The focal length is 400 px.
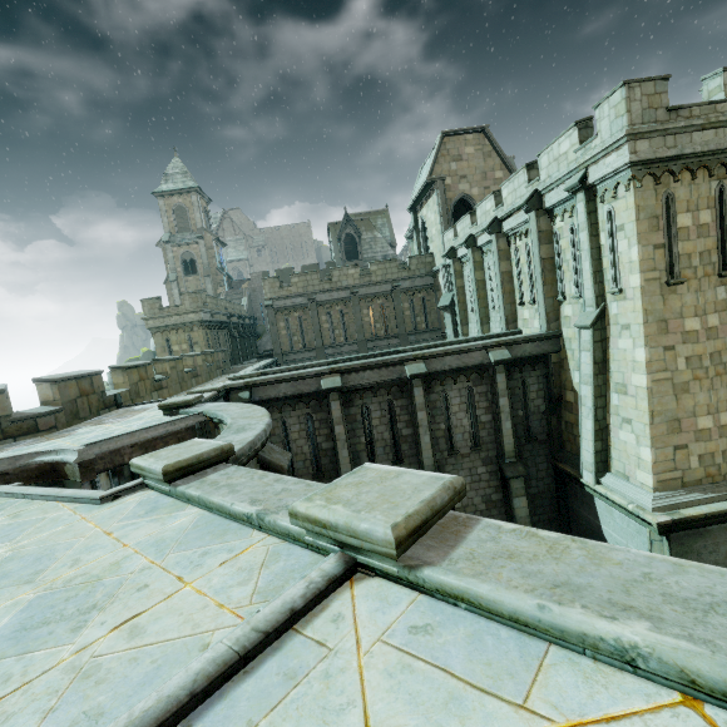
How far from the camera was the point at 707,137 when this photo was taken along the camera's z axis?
36.9 ft

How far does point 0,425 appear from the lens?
10.1 metres

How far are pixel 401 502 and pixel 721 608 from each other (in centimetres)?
160

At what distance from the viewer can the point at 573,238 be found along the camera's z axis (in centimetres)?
1440

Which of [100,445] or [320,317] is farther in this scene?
[320,317]

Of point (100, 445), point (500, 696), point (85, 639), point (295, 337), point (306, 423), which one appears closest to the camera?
point (500, 696)

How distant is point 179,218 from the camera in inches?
1985

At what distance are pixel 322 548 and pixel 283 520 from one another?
0.47m

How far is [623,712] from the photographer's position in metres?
1.52

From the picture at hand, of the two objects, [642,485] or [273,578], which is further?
[642,485]

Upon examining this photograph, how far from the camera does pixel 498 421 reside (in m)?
16.2

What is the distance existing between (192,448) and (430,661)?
4.07m

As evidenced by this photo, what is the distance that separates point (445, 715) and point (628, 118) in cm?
1402

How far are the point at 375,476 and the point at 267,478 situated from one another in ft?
5.07

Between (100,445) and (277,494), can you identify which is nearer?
(277,494)

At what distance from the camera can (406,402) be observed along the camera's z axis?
15785mm

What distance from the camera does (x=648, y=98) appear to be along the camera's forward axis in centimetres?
1101

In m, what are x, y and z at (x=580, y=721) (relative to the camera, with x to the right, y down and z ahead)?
(0.82, 1.36, 1.51)

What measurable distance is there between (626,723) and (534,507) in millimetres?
16702

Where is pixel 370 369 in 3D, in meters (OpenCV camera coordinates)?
(0.24, 0.23, 15.33)

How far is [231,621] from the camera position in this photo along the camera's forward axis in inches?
91.5

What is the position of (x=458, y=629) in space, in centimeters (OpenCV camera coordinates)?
(48, 136, 202)

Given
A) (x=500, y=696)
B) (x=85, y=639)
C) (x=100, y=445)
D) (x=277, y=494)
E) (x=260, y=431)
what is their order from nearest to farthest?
(x=500, y=696) < (x=85, y=639) < (x=277, y=494) < (x=260, y=431) < (x=100, y=445)
